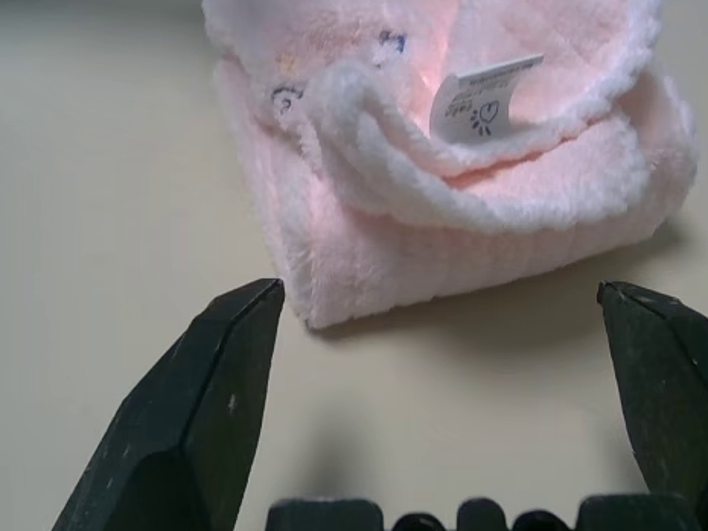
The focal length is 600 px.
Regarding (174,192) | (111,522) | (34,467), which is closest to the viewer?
(111,522)

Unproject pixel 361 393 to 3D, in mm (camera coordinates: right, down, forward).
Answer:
(2, 35, 167)

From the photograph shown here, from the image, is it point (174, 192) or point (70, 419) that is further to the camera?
point (174, 192)

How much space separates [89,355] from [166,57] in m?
0.169

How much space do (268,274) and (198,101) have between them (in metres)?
0.107

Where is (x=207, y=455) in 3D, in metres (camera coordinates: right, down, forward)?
(-0.020, 0.026, 0.085)

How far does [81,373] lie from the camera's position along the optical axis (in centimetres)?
16.8

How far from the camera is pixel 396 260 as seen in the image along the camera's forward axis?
17.1 cm

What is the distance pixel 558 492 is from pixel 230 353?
0.097 metres

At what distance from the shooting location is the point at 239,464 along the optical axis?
9.9cm

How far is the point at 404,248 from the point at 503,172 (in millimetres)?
36

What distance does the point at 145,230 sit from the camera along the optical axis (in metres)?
0.206

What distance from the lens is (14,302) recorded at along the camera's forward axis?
18.3 cm

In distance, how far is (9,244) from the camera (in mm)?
199

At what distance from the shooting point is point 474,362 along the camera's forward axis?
17.5 cm

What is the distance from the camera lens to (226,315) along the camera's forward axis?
0.336 feet

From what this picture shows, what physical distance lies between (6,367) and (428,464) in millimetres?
117

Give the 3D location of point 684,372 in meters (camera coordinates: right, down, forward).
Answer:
(0.049, 0.016, 0.088)

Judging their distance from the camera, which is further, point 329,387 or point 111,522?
point 329,387

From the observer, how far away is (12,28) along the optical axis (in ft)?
0.975

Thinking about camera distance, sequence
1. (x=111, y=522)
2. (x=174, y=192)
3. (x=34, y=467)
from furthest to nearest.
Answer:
(x=174, y=192)
(x=34, y=467)
(x=111, y=522)

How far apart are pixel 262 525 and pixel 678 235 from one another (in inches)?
6.73

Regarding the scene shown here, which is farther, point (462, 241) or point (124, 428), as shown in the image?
point (462, 241)
